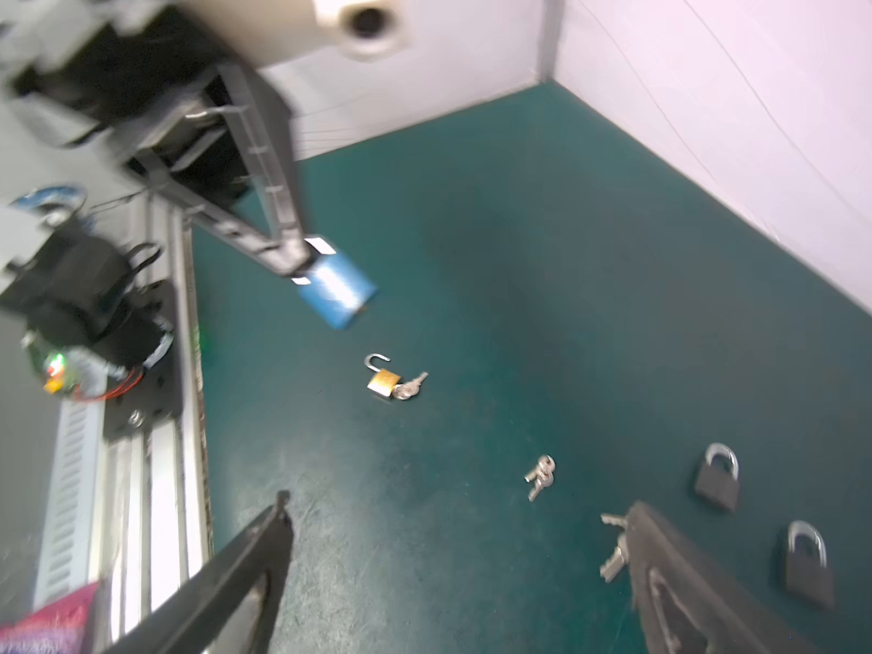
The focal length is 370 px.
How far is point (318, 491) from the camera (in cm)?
34.0
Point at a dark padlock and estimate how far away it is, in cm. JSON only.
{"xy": [807, 573], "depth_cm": 28.5}
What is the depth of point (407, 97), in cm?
68.0
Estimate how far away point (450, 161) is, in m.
0.62
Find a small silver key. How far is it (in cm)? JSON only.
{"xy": [404, 391], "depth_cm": 38.7}
